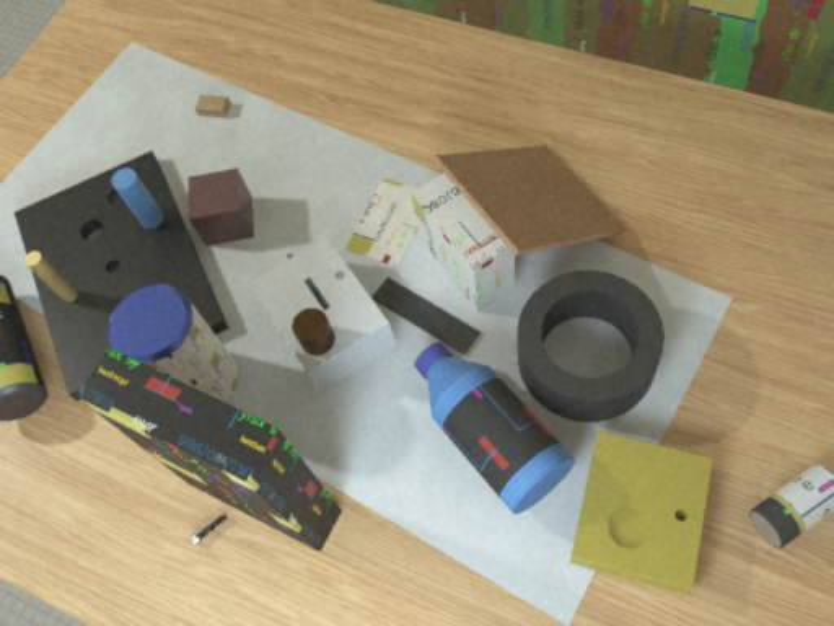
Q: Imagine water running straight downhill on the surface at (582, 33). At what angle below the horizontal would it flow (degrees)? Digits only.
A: 90
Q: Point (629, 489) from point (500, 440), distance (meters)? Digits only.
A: 0.10
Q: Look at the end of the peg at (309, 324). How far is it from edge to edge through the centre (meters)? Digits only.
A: 0.03
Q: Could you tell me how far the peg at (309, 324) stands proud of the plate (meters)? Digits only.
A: 0.03
